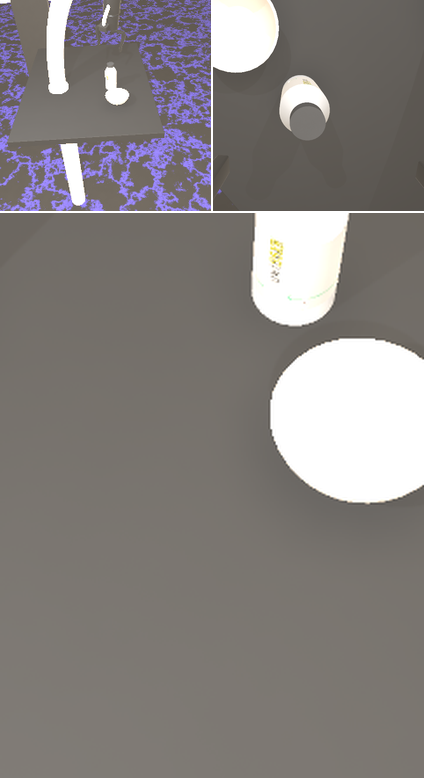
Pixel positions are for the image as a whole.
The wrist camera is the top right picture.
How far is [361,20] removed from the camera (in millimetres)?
290

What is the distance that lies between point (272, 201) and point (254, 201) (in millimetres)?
28

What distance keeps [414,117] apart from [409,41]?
0.109 meters

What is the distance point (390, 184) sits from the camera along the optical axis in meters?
0.360

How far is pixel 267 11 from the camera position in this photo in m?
0.255

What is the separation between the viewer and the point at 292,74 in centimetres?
29.6

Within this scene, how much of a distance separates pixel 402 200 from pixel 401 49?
0.237 meters

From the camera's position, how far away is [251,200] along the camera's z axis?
0.336m

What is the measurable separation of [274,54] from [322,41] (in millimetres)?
63

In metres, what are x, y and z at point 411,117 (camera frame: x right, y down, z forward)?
(0.134, 0.017, 0.334)

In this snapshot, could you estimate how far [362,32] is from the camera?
11.58 inches

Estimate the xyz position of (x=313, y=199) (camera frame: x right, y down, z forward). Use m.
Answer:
(-0.009, 0.146, 0.349)

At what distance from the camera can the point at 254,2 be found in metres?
0.257

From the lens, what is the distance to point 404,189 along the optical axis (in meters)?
0.365

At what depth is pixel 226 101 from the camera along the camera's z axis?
11.56 inches

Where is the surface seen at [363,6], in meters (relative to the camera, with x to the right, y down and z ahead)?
(0.056, -0.124, 0.286)
